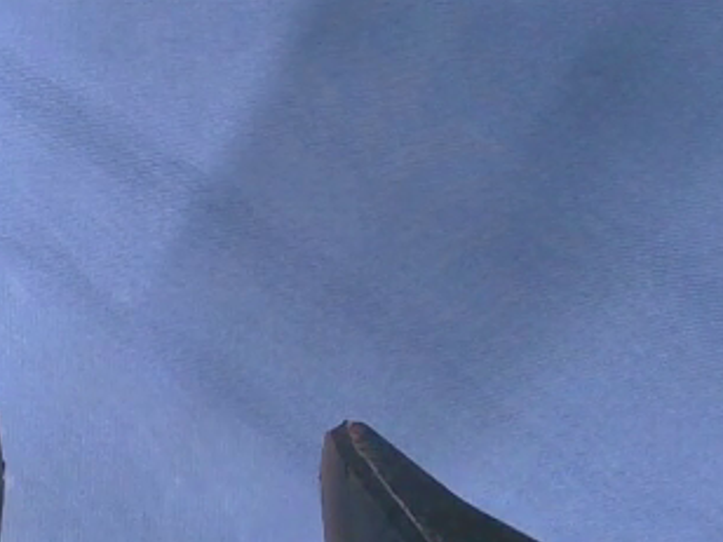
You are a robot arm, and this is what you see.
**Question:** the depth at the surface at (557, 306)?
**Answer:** 186 millimetres

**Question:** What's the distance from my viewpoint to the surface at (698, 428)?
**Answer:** 189 millimetres

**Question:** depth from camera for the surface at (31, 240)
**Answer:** 200 millimetres

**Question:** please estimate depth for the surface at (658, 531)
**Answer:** 196 millimetres

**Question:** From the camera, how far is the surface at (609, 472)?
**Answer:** 194 millimetres

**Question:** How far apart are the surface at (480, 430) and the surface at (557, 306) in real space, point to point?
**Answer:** 28 millimetres

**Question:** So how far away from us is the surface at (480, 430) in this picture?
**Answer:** 196 millimetres

